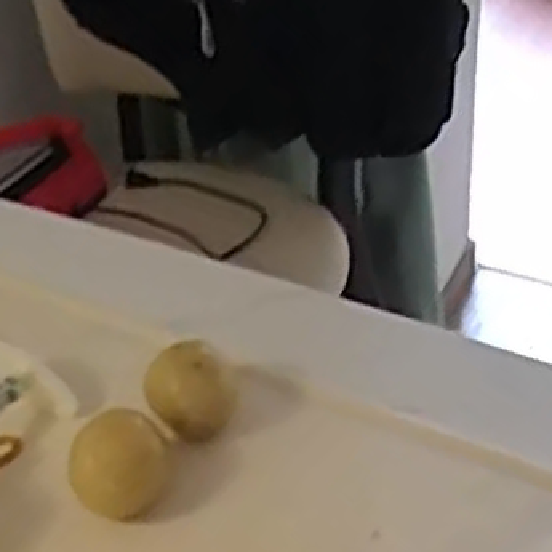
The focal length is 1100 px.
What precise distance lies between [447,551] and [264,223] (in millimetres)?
786

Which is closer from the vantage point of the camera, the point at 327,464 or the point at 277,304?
the point at 327,464

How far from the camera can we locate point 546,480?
51.5 centimetres

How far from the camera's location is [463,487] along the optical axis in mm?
516

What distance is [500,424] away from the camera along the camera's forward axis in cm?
54.5

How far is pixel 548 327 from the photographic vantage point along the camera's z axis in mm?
1717

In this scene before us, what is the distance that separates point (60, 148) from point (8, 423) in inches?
28.68

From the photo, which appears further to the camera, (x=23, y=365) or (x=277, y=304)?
(x=277, y=304)

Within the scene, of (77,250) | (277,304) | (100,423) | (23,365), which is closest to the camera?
(100,423)

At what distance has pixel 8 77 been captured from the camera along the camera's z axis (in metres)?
1.422

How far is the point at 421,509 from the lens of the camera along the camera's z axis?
510 millimetres

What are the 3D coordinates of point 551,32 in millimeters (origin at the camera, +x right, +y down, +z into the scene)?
(550, -486, 2229)

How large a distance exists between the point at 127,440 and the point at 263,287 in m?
0.165

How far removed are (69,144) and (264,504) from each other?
815mm

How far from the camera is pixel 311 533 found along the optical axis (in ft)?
1.659

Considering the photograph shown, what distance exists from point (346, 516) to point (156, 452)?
9.3 centimetres

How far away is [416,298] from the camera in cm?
146.0

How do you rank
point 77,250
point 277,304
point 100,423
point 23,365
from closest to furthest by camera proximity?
1. point 100,423
2. point 23,365
3. point 277,304
4. point 77,250

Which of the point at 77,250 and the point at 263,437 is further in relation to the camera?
the point at 77,250

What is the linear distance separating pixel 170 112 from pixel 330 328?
2.616ft

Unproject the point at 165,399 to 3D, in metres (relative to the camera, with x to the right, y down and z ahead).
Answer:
(-0.054, 0.061, 0.542)

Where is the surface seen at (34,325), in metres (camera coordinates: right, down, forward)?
(-0.143, 0.029, 0.650)

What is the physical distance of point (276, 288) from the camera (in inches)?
25.40
